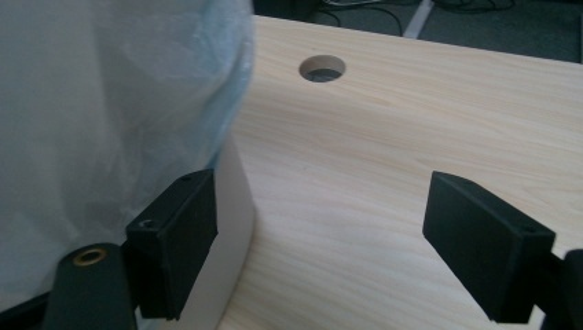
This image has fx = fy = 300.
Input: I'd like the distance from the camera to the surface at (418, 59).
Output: 0.309 m.
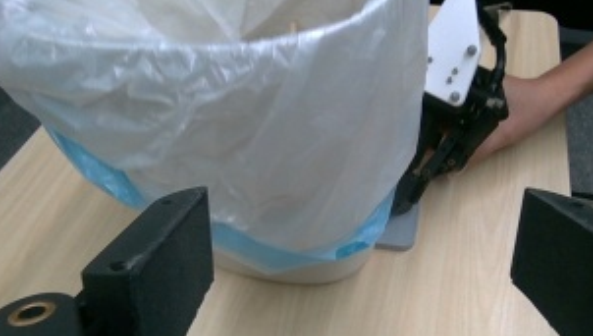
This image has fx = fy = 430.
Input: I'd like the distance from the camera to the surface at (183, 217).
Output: 0.087 m.
